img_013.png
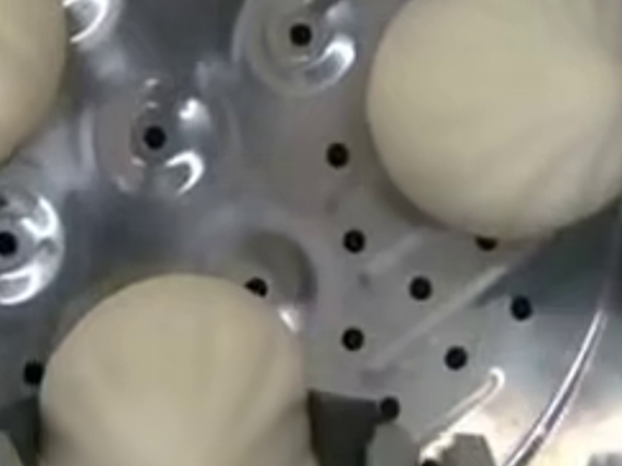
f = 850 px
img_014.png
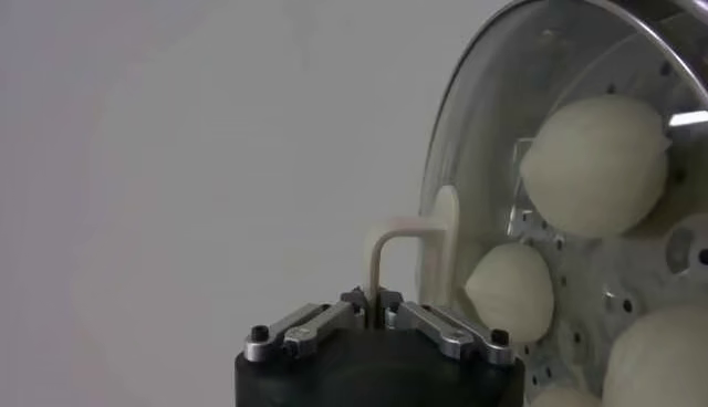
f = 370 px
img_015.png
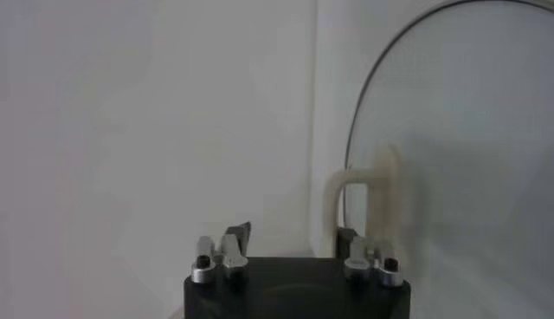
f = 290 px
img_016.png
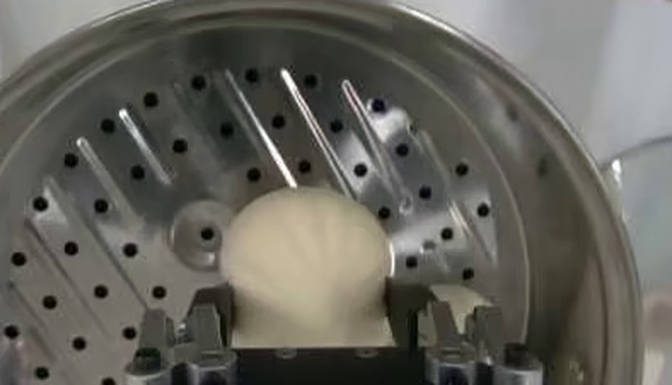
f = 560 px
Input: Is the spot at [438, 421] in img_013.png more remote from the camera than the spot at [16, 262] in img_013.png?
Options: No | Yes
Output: Yes
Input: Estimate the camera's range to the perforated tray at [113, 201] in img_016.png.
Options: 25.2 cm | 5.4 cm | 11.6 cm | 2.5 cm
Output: 25.2 cm
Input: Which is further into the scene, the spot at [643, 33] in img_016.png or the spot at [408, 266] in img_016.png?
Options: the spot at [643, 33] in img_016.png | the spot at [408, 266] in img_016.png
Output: the spot at [643, 33] in img_016.png
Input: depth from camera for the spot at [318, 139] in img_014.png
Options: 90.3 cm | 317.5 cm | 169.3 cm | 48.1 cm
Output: 48.1 cm
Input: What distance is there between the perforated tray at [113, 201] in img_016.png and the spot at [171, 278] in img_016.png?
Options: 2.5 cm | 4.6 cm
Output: 4.6 cm
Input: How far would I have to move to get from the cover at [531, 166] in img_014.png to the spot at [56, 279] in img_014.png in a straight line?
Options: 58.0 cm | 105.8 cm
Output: 58.0 cm
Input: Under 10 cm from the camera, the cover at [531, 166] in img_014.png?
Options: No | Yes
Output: No
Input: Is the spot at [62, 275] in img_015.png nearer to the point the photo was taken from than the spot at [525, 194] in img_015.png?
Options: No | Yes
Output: No
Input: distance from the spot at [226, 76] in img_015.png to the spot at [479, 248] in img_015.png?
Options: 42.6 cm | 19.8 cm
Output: 42.6 cm
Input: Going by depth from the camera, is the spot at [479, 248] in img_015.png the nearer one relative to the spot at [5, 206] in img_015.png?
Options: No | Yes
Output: Yes
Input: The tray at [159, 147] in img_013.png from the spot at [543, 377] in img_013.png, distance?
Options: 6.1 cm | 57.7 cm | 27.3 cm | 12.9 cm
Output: 12.9 cm
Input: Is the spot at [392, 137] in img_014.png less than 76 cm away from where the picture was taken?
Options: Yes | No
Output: Yes
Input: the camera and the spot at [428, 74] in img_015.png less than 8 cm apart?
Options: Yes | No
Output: No
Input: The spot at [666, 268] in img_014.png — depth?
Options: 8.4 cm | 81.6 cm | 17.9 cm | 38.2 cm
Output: 17.9 cm
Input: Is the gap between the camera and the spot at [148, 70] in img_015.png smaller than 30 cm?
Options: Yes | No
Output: No
